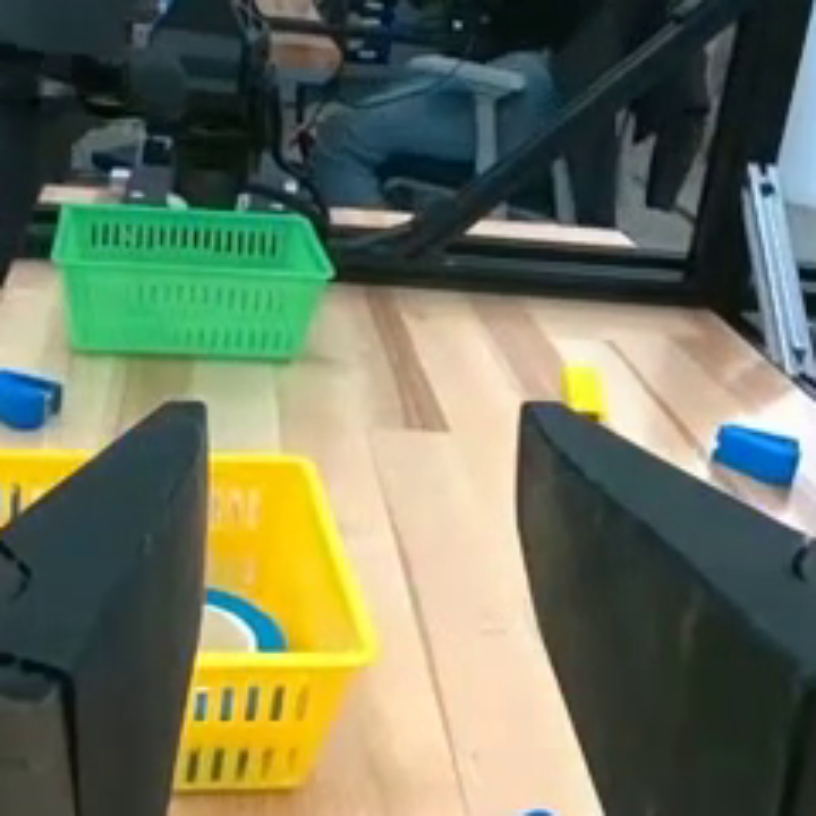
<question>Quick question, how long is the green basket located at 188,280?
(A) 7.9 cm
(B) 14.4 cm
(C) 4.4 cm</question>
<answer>B</answer>
